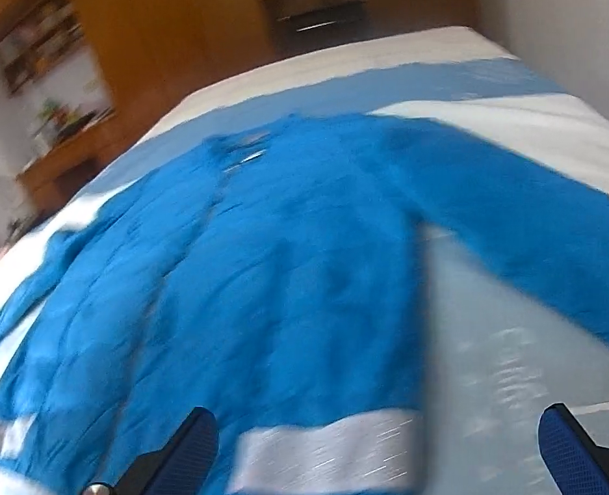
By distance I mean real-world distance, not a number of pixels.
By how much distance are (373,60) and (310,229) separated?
2.550 feet

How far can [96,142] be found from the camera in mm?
2361

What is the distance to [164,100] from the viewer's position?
219.3 cm

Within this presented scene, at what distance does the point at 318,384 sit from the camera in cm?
20.8

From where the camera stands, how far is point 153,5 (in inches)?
72.12

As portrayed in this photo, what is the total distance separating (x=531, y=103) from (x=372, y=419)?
1.729 feet

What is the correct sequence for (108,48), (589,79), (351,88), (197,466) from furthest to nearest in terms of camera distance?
(108,48) > (589,79) > (351,88) > (197,466)

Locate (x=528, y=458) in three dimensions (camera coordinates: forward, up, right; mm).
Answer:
(151, -101, 106)

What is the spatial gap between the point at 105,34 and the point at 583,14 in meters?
2.371

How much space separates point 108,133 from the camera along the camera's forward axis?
2.321 m

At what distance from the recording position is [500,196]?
11.82 inches

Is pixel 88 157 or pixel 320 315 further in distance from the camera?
pixel 88 157

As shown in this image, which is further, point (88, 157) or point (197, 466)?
point (88, 157)

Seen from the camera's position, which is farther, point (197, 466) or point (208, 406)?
point (208, 406)

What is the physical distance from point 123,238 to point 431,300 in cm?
38.8

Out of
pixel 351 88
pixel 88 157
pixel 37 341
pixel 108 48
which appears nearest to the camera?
pixel 37 341

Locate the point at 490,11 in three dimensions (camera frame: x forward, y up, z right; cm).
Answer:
(198.7, 152.6, 106.2)

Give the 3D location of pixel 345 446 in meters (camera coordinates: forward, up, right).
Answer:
(0.174, -0.095, 0.017)

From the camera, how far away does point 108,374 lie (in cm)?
27.0

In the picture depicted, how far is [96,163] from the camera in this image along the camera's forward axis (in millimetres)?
2446

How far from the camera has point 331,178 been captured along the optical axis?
403 millimetres

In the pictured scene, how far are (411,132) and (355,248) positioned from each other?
0.677ft

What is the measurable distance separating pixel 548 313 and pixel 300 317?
6.26 inches
